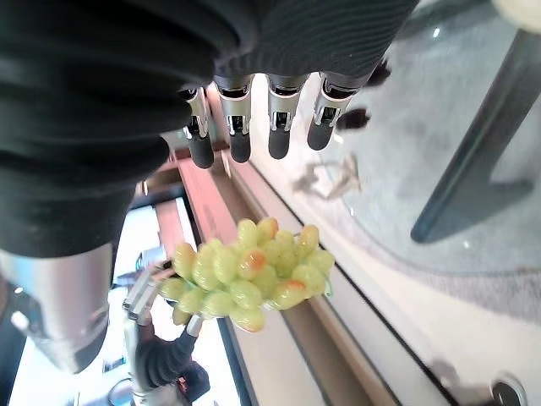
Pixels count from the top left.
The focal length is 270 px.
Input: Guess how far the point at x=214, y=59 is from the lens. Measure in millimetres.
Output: 64 millimetres
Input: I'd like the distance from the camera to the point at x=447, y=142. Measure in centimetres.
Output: 49.2 centimetres
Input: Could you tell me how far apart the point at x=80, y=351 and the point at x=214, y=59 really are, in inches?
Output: 6.3 inches
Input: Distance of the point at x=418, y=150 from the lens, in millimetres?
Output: 551 millimetres
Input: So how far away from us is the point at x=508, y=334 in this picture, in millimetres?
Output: 881 millimetres
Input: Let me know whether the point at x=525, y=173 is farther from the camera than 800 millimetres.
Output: No
